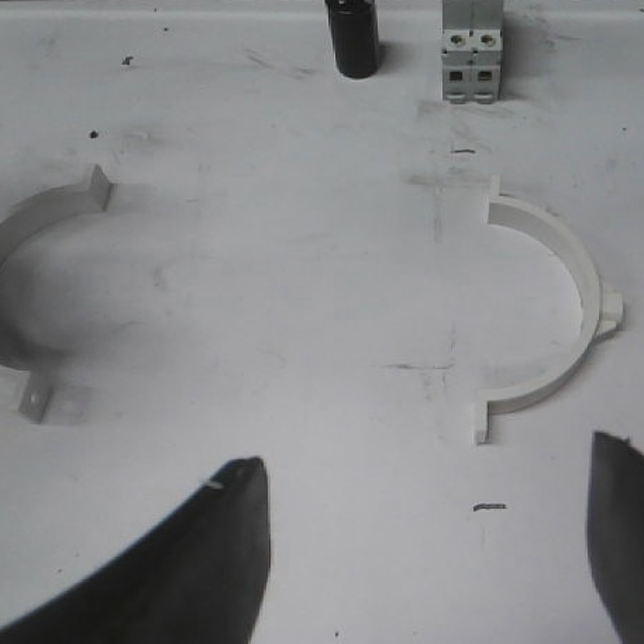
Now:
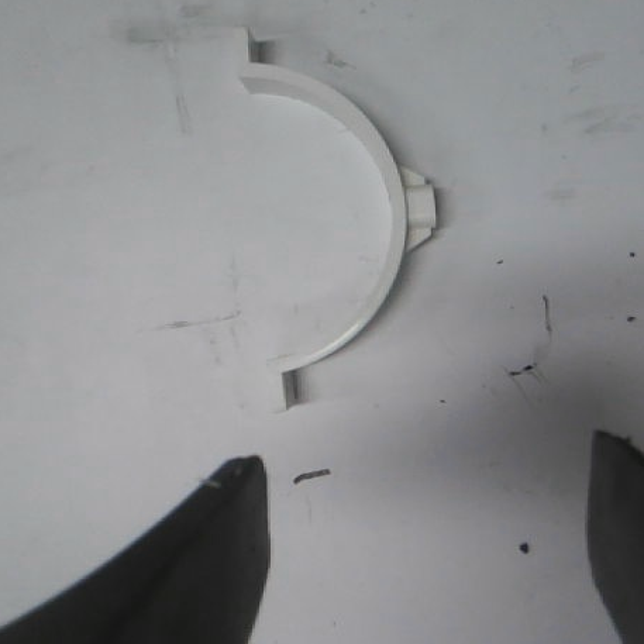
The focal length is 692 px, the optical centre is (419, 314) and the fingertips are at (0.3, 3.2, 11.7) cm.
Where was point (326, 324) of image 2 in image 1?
[519, 382]
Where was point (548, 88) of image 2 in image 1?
out of view
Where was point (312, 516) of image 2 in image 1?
[484, 540]
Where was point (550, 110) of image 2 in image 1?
out of view
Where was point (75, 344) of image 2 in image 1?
[322, 368]
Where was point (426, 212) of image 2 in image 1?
[616, 310]
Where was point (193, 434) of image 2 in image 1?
[396, 453]
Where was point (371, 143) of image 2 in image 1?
[574, 264]
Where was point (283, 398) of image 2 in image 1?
[475, 435]
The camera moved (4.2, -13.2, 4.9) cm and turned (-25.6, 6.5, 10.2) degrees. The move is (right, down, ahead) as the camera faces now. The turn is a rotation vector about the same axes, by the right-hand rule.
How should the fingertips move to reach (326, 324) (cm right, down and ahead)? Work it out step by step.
Same point in image 1: (519, 382)
Lens distortion: small
Without the rotation = (519, 382) rotated by (25.6, -6.5, -10.2) degrees = (425, 51)
Parallax in y = 51 - 324 = -273 px
Pixels from centre = 51 - 314 = -263 px
Depth = (focal length × move down - pixels from centre × move ahead) / parallax = (692 × (-13.2) - (-263) × 4.9) / (-273) = (-9134.4 - (-1288.7)) / (-273) = -7845.7 / (-273) = 28.7 cm
Right of the camera = (x - centre x) × depth / focal length = (326 - 419) × 28.7 / 692 = -3.9 cm
Down from the camera = (y - centre y) × depth / focal length = (324 - 314) × 28.7 / 692 = 0.4 cm
Offset = (right, down, depth) - fingertips = (-3.9, 0.4, 28.7) - (0.3, 3.2, 11.7) = (-4.2, -2.8, 17.0) cm
If I closed now, would that point be between the fingertips? no
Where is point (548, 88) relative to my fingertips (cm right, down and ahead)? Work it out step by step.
Same point in image 1: out of view, so can't triangulate
Estimated depth ≈ 29.8 cm
Right of the camera = (x - centre x) × depth / focal length = (548 - 419) × 29.8 / 692 = 5.6 cm
Down from the camera = (y - centre y) × depth / focal length = (88 - 314) × 29.8 / 692 = -9.7 cm
Offset = (right, down, depth) - fingertips = (5.6, -9.7, 29.8) - (0.3, 3.2, 11.7) = (5.3, -12.9, 18.1) cm
If I closed now, would that point be between the fingertips? no
